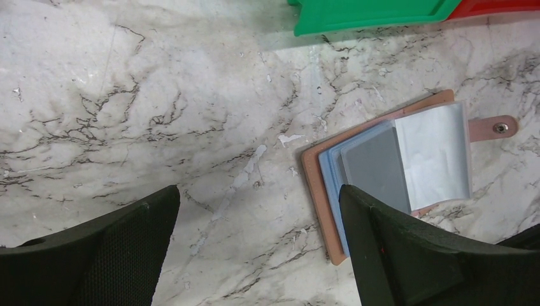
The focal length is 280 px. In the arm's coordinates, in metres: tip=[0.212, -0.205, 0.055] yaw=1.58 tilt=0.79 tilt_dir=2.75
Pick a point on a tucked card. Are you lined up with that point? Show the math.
Tucked card: at (376, 167)
Where the gripper would land if lowered straight down: (236, 173)
Error right in the image ≈ 0.112 m
Error up in the image ≈ -0.003 m
Image right, in the arm's axes = (cos(yaw), sin(yaw)) = (cos(1.58), sin(1.58)) = (-0.009, 1.000)
Image up, in the arm's axes = (-sin(yaw), cos(yaw)) = (-1.000, -0.009)
Move = error right × image right + error up × image up = 0.112 × (-0.009, 1.000) + (-0.003) × (-1.000, -0.009) = (0.002, 0.112) m
Target = tip + move = (0.212, -0.205) + (0.002, 0.112) = (0.214, -0.093) m
Length of the move = √(0.002² + 0.112²) = 0.112 m
Lined up (within 0.02 m)? 0.112 ≥ 0.02, so no
